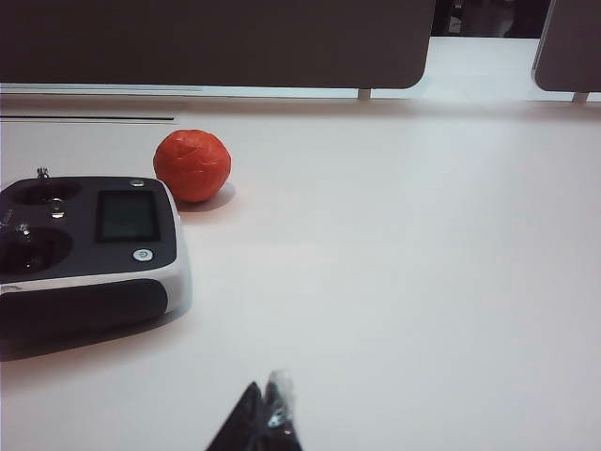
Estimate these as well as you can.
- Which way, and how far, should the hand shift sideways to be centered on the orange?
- 107 mm left
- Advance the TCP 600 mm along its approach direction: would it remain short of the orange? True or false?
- false
